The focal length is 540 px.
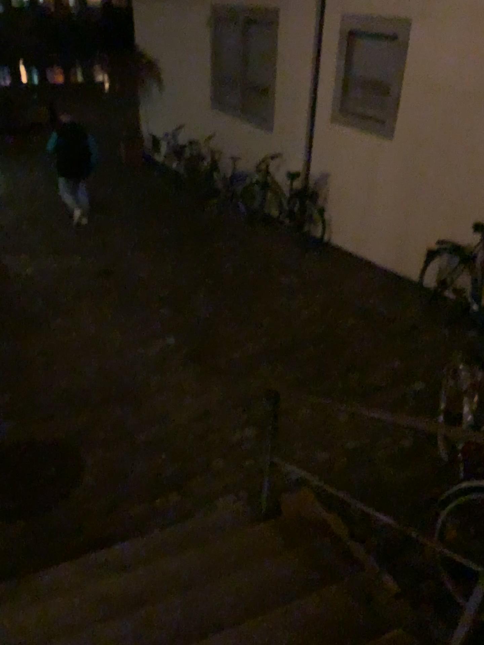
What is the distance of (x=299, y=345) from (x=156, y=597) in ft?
9.31

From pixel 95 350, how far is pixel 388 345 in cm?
258

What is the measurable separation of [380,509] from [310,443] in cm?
67

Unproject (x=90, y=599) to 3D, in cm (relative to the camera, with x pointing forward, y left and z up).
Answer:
(241, 67, -126)

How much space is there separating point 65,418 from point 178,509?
1261mm

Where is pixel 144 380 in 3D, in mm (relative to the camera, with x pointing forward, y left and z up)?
(4398, 790, -528)

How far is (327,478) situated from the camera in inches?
135

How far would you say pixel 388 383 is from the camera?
427cm

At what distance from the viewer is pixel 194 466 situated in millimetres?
3545

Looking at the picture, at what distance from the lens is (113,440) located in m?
3.75

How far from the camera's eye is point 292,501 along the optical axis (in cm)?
295

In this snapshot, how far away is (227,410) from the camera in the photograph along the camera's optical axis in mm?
4039

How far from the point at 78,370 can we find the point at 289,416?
1.81 m

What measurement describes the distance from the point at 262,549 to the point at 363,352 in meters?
2.44

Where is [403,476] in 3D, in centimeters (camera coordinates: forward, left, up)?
(339, -102, -101)

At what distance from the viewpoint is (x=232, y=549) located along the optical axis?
8.65 ft

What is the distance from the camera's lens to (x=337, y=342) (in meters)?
4.87

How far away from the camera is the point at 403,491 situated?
3.31 meters
